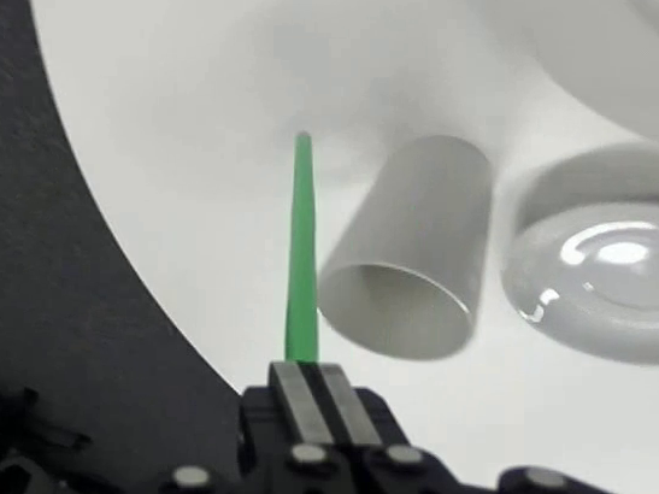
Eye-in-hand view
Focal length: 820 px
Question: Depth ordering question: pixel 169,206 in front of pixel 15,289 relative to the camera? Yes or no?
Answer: Yes

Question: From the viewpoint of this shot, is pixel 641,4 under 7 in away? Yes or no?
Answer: No

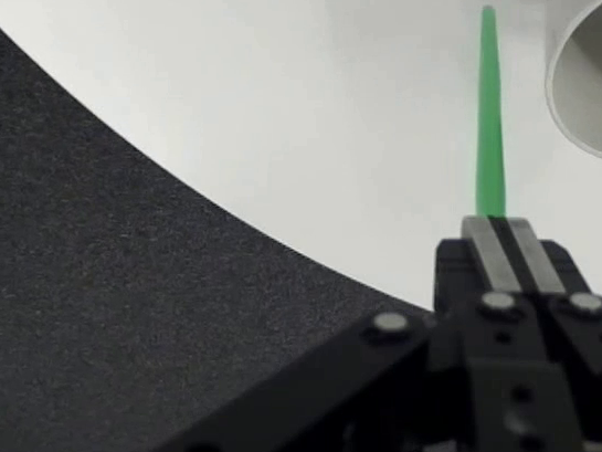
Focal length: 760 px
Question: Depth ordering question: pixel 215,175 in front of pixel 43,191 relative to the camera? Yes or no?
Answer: Yes

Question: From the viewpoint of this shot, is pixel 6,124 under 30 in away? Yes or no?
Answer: No

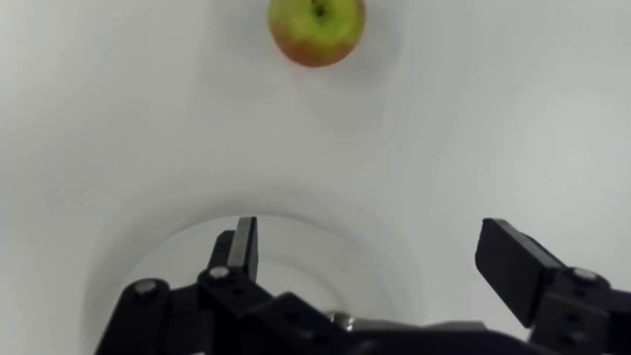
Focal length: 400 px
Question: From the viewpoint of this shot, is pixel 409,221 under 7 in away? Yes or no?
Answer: No

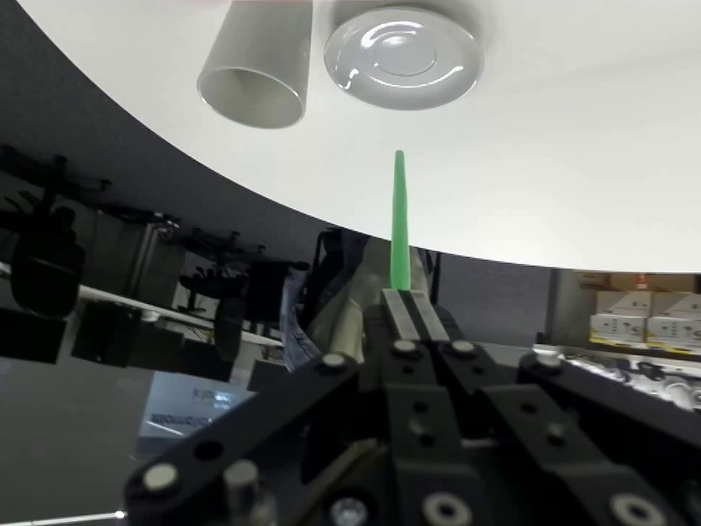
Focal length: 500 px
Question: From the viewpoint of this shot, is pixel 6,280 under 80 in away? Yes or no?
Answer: No

